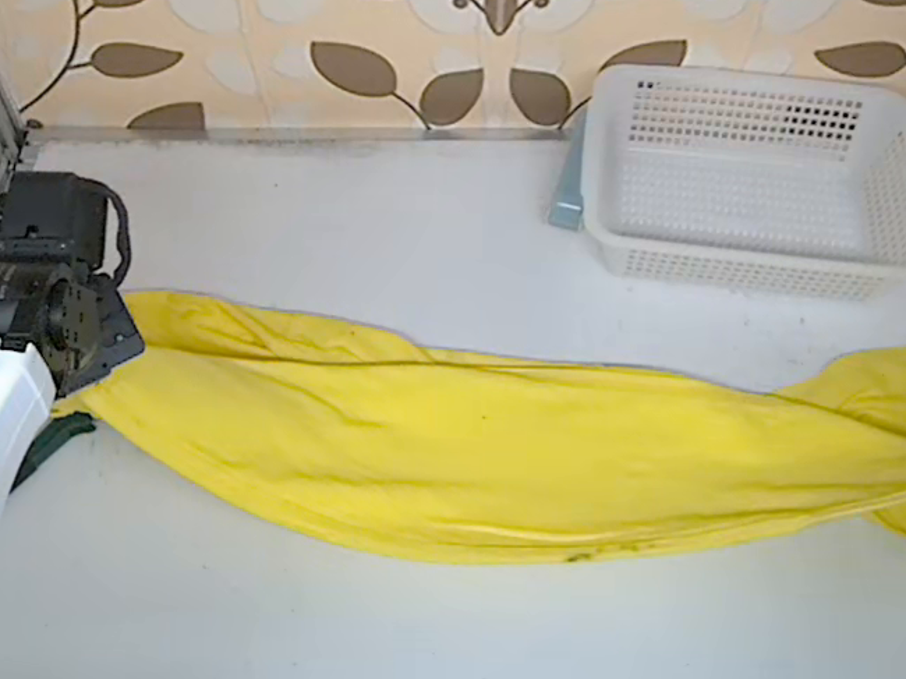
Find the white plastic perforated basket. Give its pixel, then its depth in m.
(803, 190), 1.180 m
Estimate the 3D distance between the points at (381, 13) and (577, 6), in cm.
21.7
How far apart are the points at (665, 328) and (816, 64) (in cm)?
38.0
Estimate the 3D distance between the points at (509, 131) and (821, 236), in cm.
38.3
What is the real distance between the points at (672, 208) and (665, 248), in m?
0.144
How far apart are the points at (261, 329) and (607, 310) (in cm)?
36.1
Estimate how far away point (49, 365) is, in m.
0.542
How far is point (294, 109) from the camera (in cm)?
124.9
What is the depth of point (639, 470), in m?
0.930
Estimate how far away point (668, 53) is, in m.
1.180
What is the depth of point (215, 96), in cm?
122.5
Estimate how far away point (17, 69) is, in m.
1.201
